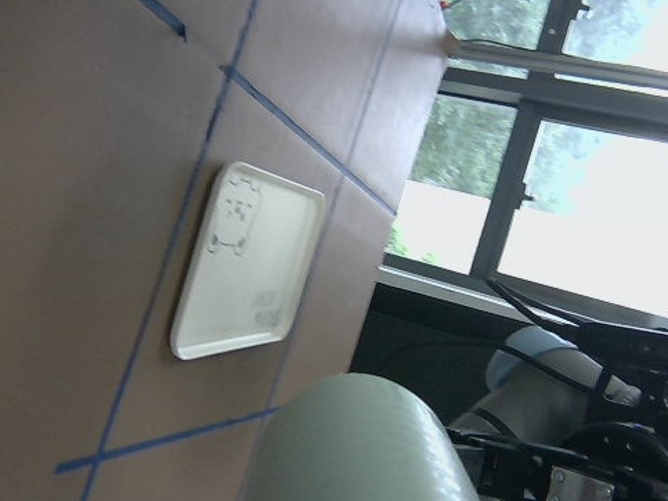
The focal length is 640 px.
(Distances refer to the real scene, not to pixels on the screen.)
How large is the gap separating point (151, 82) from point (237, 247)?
0.273 m

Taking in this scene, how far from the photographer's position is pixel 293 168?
89.3cm

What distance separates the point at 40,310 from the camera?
54.3 centimetres

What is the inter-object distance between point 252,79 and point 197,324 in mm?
296

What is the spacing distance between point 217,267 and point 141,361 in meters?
0.142

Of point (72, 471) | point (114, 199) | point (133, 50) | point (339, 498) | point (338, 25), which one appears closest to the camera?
point (339, 498)

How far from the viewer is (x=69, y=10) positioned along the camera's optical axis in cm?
46.9

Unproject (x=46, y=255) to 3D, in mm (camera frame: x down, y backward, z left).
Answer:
(4, -529, 238)

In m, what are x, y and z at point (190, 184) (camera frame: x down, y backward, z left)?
(-0.071, -0.693, 0.156)

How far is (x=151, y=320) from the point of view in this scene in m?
0.702

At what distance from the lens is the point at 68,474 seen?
63.9cm

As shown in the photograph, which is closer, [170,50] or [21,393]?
[21,393]

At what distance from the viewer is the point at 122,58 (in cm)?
53.7

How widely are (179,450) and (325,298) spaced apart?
0.347 metres

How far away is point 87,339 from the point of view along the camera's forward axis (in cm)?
61.5

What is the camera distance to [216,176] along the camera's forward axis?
0.729 metres

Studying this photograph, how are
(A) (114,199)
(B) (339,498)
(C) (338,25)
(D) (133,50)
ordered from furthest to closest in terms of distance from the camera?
(C) (338,25)
(A) (114,199)
(D) (133,50)
(B) (339,498)

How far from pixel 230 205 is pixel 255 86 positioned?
14.3 cm

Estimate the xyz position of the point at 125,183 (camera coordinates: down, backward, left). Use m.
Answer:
(-0.063, -0.596, 0.195)

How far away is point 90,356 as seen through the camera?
624 mm

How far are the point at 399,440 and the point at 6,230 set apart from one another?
428mm

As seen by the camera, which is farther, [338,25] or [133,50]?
[338,25]

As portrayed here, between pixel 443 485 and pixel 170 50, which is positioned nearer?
pixel 443 485
